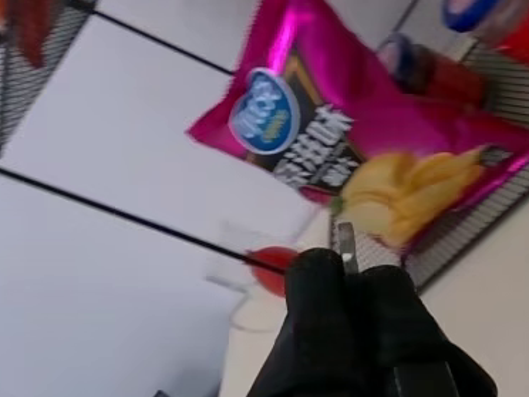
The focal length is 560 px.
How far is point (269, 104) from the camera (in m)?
0.353
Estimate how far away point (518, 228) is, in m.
0.345
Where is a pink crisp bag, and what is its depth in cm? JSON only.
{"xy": [314, 111], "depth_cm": 34.0}
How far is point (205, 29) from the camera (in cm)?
53.6
